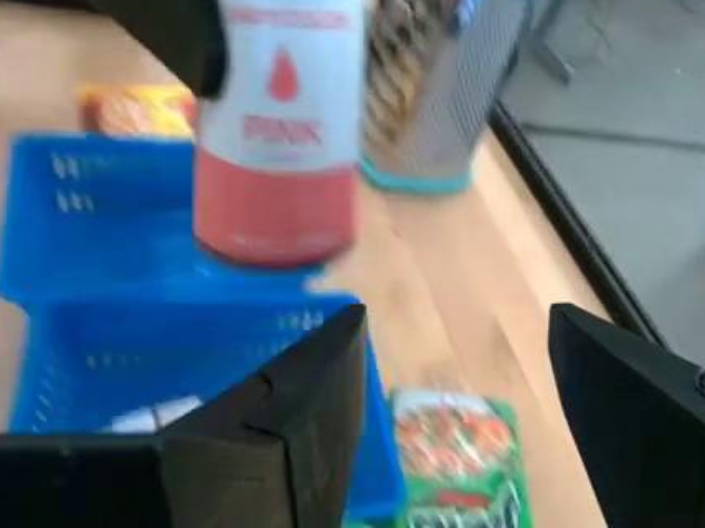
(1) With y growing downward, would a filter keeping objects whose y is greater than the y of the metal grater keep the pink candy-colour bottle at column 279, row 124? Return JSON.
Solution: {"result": "yes"}
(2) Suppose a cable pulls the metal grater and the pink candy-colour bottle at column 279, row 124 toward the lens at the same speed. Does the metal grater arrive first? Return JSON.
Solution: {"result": "no"}
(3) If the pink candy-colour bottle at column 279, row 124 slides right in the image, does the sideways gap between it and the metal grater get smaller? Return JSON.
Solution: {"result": "yes"}
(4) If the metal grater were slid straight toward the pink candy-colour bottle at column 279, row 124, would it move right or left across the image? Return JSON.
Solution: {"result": "left"}
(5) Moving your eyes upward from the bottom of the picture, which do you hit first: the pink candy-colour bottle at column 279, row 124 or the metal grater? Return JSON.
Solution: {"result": "the pink candy-colour bottle"}
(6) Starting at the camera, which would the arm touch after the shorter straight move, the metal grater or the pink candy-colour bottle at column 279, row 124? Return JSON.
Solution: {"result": "the pink candy-colour bottle"}
